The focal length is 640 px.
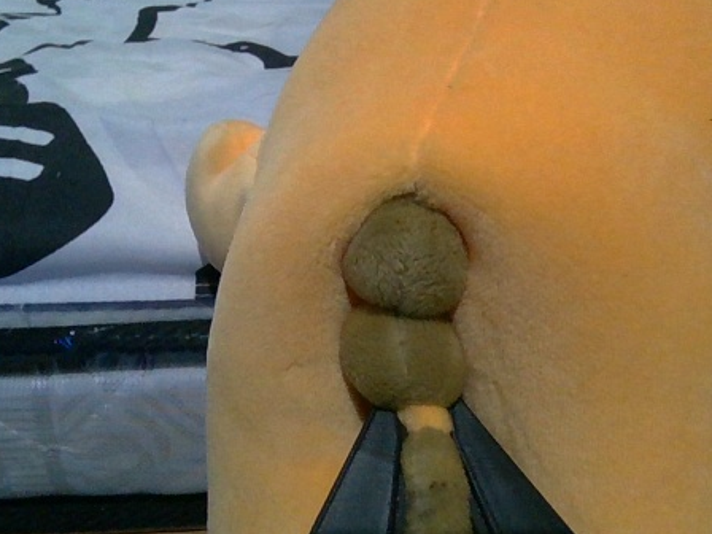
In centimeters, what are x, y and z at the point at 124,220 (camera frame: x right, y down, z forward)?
(-7.5, -1.5, 20.6)

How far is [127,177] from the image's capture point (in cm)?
22.0

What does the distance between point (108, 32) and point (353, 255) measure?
40.2cm

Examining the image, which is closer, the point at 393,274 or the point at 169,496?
the point at 393,274

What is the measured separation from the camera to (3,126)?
0.815ft

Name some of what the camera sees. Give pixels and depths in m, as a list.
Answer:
- orange-yellow plush animal (568, 183): 0.092 m

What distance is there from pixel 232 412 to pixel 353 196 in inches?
1.64

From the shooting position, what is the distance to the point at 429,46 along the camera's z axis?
0.329 feet

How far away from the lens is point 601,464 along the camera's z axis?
0.091 metres

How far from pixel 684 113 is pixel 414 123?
50 millimetres

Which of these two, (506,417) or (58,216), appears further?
(58,216)

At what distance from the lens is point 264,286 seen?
9.8 cm

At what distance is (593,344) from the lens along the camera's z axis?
91mm

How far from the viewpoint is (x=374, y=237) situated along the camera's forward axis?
90mm

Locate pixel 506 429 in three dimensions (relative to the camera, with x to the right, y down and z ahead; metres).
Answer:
(0.022, 0.023, 0.091)

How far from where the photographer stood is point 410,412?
0.278 ft

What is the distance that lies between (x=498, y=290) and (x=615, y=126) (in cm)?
3.3

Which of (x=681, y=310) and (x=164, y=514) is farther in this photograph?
(x=164, y=514)
